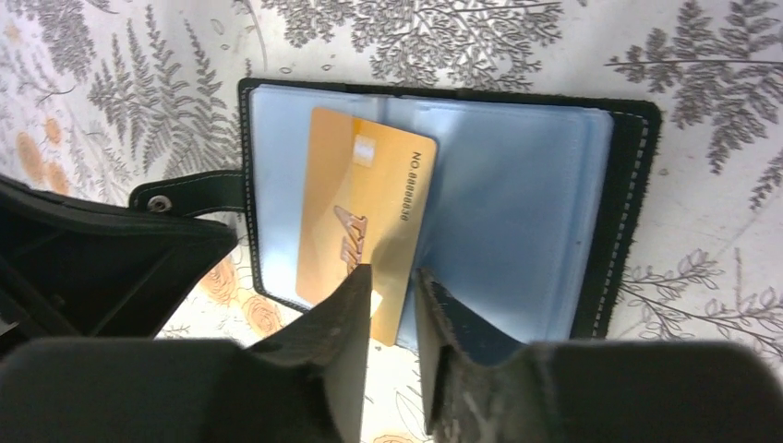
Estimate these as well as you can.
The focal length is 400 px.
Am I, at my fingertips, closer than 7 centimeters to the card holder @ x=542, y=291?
yes
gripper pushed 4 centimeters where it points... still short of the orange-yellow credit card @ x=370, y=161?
no
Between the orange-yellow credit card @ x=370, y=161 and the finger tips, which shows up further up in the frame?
the orange-yellow credit card @ x=370, y=161
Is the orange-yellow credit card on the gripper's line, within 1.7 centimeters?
no
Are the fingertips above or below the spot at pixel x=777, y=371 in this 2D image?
above
